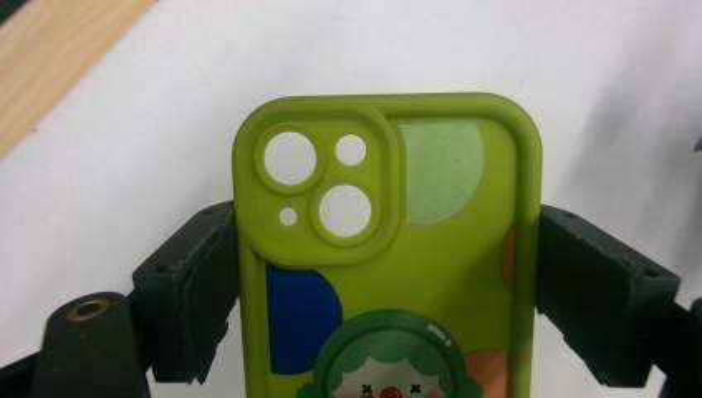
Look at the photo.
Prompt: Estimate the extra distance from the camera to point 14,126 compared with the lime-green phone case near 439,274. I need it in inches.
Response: Just about 6.3 inches.

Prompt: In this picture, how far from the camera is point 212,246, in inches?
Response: Its depth is about 2.8 inches.

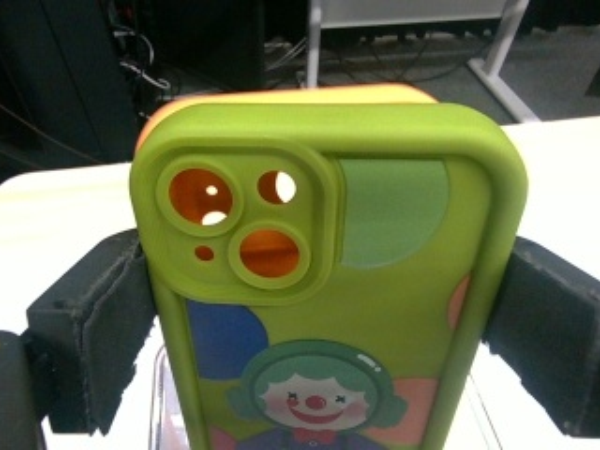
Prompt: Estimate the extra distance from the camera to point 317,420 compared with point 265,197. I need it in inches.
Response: Just about 1.0 inches.

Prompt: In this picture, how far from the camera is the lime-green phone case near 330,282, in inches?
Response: Its depth is about 3.2 inches.

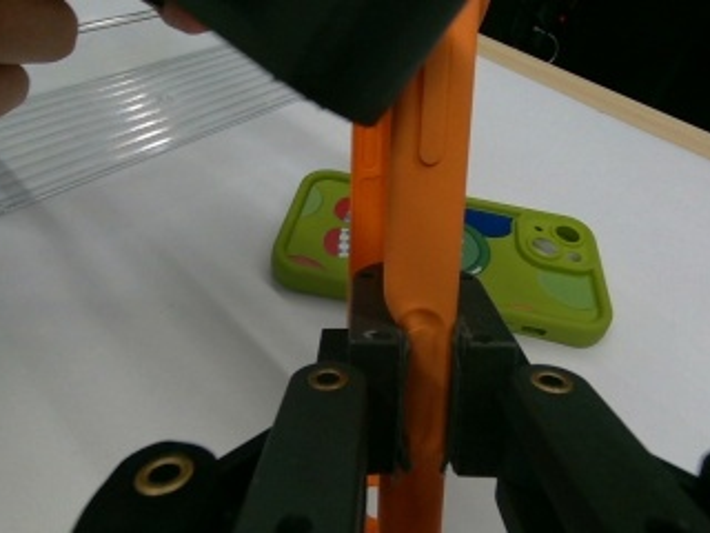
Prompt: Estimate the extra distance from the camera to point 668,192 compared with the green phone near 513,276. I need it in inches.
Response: Just about 3.1 inches.

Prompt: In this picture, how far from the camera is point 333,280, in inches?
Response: Its depth is about 8.1 inches.

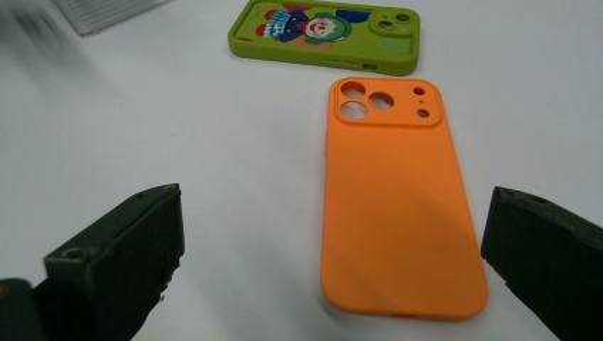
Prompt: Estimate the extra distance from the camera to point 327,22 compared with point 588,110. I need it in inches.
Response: Just about 2.1 inches.

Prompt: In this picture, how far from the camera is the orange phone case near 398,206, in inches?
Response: Its depth is about 6.3 inches.

